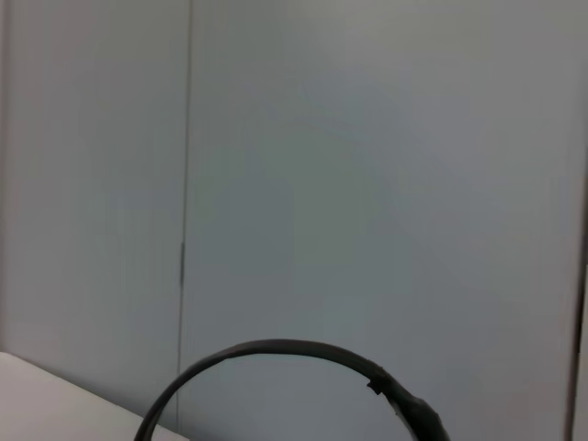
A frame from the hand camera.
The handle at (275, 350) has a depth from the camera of 0.514 metres.
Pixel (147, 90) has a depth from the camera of 0.609 metres.
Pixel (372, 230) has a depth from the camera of 0.444 metres.
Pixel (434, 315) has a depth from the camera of 0.415 metres.
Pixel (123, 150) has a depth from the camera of 0.637 metres.
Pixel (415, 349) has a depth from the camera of 0.425 metres.
